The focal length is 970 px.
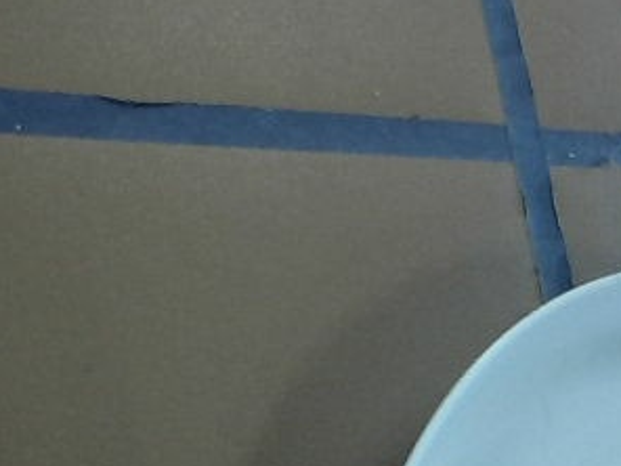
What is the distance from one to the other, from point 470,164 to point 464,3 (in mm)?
48

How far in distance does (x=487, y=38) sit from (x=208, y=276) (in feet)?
0.348

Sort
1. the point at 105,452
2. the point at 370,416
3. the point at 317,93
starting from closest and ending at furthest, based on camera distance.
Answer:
the point at 105,452 → the point at 370,416 → the point at 317,93

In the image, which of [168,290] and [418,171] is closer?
[168,290]

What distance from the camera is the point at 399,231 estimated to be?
22.7 cm

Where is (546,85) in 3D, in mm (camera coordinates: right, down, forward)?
(63, -40, 262)

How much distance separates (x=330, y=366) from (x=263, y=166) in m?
0.047

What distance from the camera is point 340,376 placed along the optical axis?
20.9cm

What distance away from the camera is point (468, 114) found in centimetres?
24.8

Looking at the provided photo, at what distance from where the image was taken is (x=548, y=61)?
0.265 m

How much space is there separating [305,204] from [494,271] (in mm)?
50

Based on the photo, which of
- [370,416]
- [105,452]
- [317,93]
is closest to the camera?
[105,452]

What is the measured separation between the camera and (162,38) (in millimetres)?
220

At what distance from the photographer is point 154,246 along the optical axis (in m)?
0.201

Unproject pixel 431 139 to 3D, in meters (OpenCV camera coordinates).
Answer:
(0.030, -0.023, 0.240)

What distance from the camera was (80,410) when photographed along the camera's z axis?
18.4cm

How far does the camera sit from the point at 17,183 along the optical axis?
0.193 metres

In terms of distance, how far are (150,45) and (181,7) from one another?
0.014m

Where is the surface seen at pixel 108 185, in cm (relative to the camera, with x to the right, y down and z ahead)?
(-4.2, -1.0, 20.2)

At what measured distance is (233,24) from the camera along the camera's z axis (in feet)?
0.754

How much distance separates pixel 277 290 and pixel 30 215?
2.13 inches

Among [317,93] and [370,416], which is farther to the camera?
[317,93]
